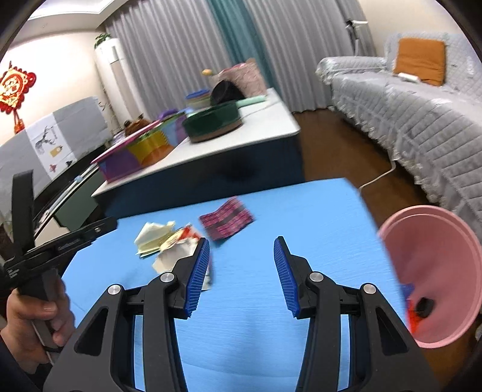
Q: I'm wondering whether the patterned wrapper at <226, 222> is less wide than 3 centimetres.
1) No
2) Yes
A: 1
Q: Say the depth of the patterned wrapper at <226, 222>.
1) 20.3 centimetres
2) 29.1 centimetres
A: 2
Q: Longest visible extent of the patterned wrapper at <226, 222>?
1) 3.3 centimetres
2) 7.3 centimetres
3) 16.0 centimetres
A: 2
